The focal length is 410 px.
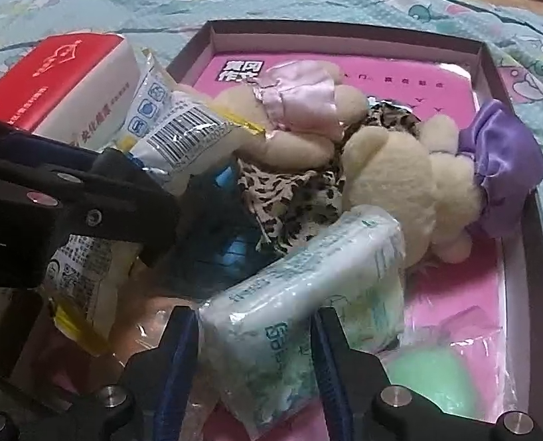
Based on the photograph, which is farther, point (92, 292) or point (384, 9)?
point (384, 9)

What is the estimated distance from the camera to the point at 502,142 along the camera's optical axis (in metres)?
0.155

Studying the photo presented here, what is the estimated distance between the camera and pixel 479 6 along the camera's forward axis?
403mm

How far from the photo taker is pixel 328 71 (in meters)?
0.190

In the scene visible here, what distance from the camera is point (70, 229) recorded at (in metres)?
0.097

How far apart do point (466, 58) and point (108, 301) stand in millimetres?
290

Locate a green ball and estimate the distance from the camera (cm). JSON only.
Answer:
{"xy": [427, 378], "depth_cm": 11.7}

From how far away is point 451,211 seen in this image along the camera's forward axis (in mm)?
150

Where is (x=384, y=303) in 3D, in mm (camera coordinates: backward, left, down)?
(-142, -41, 30)

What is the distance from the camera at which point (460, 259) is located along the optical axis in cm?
17.7

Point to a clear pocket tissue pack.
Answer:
[307,290]

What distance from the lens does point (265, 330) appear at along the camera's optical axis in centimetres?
11.6

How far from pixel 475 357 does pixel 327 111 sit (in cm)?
12.8

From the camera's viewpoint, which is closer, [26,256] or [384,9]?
[26,256]

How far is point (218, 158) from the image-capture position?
15.3cm

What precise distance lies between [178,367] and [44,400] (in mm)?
109

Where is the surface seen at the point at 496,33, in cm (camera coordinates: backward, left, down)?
(-34.3, -23.2, -19.0)

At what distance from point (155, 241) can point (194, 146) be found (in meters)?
0.036

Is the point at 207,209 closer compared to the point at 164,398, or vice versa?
the point at 164,398
